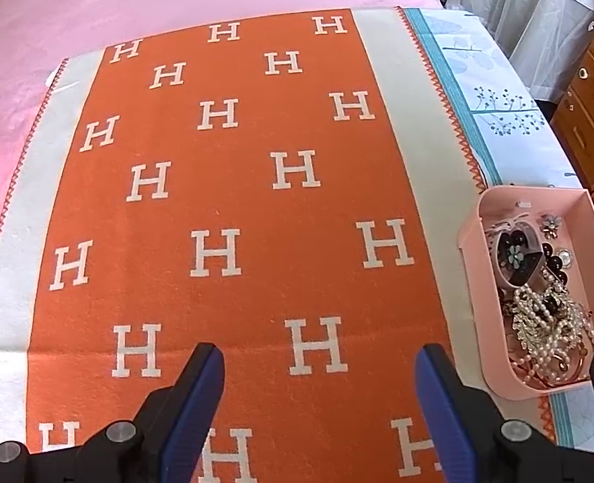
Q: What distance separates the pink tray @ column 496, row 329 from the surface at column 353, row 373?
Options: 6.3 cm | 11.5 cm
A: 11.5 cm
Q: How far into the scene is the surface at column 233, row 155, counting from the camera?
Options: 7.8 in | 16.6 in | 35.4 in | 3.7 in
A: 16.6 in
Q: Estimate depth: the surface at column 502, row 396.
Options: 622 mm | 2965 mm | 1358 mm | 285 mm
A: 285 mm
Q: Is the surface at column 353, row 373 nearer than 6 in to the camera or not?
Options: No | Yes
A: No
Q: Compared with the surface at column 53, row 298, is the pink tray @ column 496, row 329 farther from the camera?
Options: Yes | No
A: No
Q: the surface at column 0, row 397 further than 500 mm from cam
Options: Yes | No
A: No
